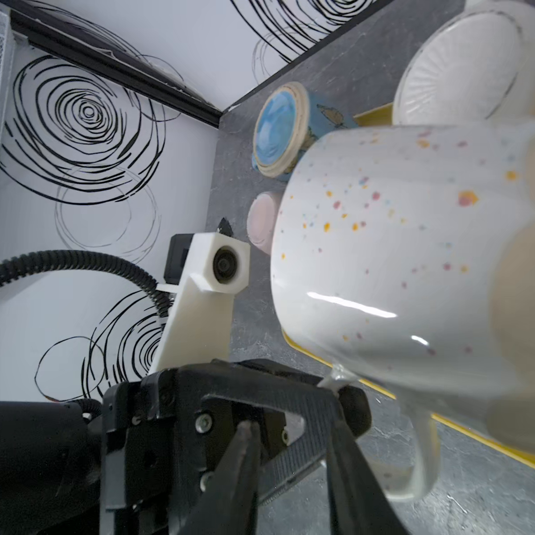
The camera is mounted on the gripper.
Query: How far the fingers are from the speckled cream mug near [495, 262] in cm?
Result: 7
